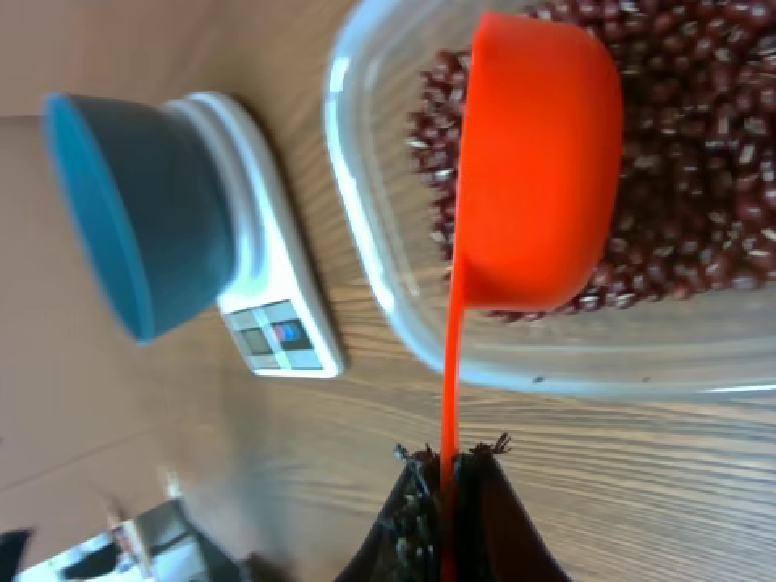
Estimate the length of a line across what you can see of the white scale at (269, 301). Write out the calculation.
Real span ≈ 21.4 cm
Opposite edges: (197, 92), (296, 376)
Apparent span = √((296 - 197)² + (376 - 92)²) = 301 px
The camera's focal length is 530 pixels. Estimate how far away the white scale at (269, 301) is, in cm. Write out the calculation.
Distance from the camera = focal length · real span / apparent span = 530 · 21.4 / 301 = 37.7 cm
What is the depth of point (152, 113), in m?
0.321
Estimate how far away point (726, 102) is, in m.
0.135
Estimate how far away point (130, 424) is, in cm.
102.0
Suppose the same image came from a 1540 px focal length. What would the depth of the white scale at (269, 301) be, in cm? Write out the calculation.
Distance from the camera = focal length · real span / apparent span = 1540 · 21.4 / 301 = 109.5 cm
